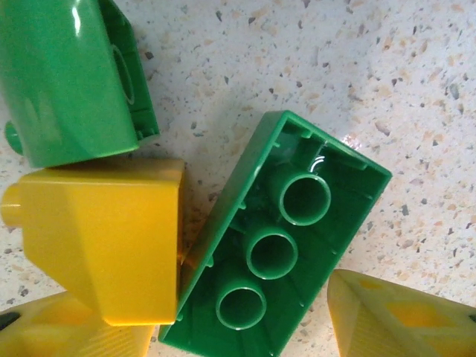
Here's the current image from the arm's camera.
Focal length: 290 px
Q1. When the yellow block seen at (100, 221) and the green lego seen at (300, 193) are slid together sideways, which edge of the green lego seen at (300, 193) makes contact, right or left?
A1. left

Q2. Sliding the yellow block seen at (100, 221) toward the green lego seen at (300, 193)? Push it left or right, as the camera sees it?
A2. right

